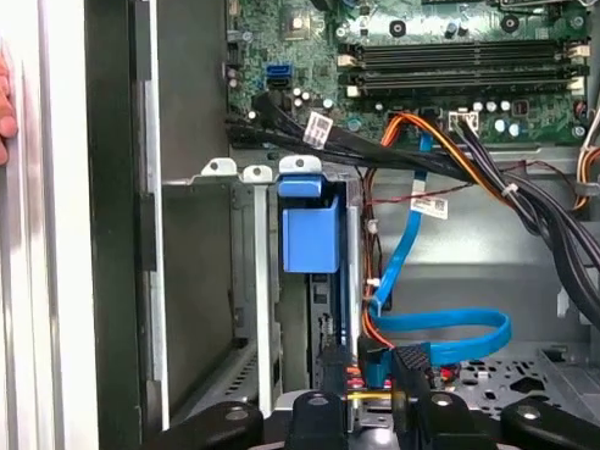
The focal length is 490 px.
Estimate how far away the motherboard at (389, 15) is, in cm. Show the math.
Actual span ≈ 24.5 cm
Opposite edges: (227, 15), (587, 15)
Span in pixels = 587 - 227 = 360 px
Depth = focal length · actual span / span in pixels = 490 · 24.5 / 360 = 33.3 cm
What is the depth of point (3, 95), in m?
0.37
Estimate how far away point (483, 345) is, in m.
0.18
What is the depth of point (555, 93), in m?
0.32
